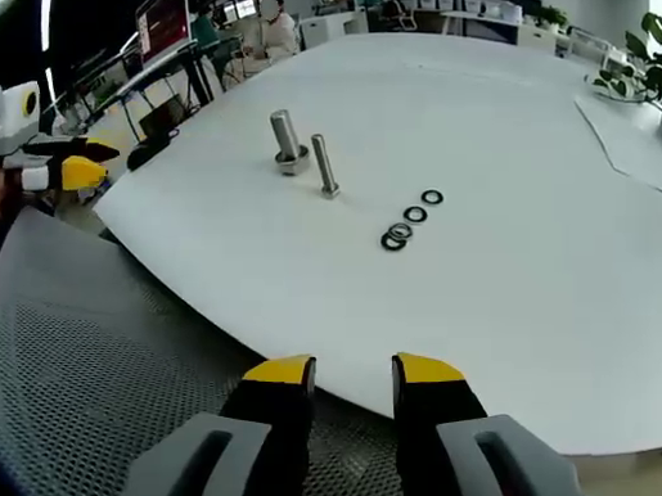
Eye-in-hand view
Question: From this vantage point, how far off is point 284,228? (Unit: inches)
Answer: 9.2 inches.

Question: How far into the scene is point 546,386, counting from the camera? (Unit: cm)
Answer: 10.9 centimeters.

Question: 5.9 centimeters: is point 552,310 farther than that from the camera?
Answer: Yes.

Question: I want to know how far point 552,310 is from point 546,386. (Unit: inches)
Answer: 2.1 inches.

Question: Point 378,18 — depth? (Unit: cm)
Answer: 300.0 centimeters.

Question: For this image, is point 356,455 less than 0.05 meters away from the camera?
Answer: No.

